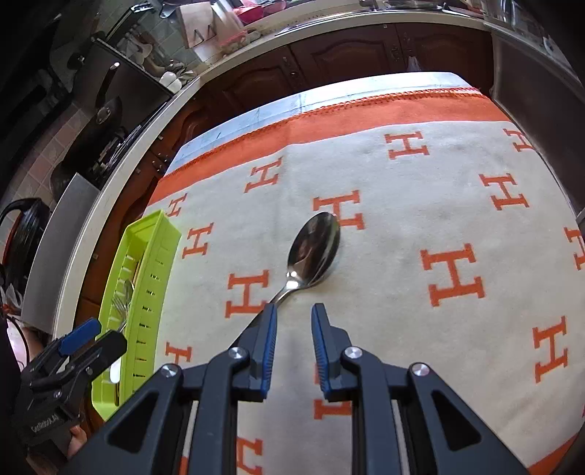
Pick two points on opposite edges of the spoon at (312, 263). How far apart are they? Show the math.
True size: about 3.4 cm
Opposite edges: (288, 253), (327, 269)
Size in the image = sqrt((327 - 288)^2 + (269 - 253)^2) = 42 px
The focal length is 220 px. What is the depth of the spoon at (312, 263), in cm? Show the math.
Distance = focal length * true size / size in the image = 220 * 3.4 / 42 = 17.8 cm
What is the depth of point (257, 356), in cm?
7.9
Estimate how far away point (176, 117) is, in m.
0.534
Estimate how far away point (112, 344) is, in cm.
10.3
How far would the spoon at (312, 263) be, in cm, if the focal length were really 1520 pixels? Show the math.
Distance = focal length * true size / size in the image = 1520 * 3.4 / 42 = 123.0 cm
